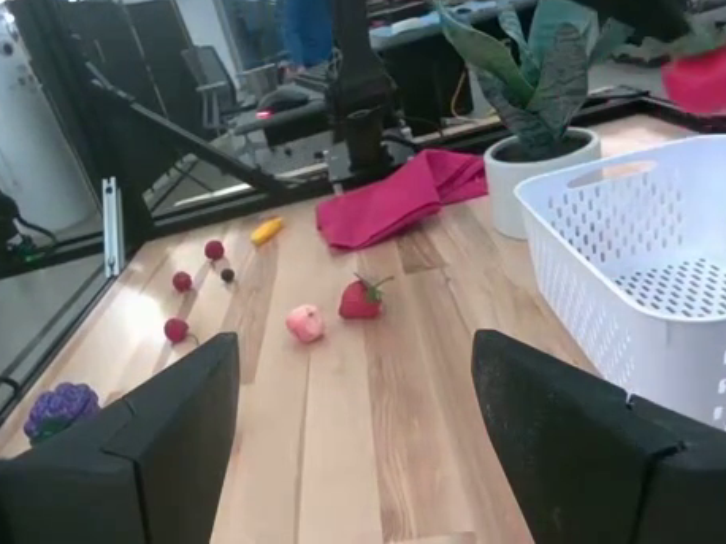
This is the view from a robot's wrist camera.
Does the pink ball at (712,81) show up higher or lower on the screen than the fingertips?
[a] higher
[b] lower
a
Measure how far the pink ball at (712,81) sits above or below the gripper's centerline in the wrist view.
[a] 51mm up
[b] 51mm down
a
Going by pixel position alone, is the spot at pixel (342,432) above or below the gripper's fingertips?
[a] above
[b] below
b
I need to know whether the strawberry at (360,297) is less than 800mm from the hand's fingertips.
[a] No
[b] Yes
b
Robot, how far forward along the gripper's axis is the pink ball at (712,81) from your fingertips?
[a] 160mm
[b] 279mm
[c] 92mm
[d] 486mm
a
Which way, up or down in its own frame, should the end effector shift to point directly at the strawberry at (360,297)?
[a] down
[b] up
a
